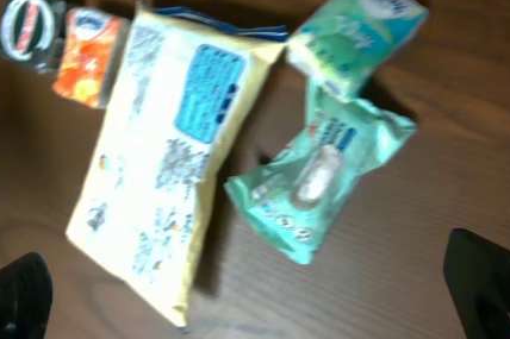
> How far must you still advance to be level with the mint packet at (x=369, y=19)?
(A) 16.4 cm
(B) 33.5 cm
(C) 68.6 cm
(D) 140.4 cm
(A) 16.4 cm
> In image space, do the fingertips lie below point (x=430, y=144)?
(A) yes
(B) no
(A) yes
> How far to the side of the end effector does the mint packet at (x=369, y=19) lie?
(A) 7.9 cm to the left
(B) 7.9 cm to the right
(B) 7.9 cm to the right
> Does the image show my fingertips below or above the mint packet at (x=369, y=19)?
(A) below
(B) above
(A) below
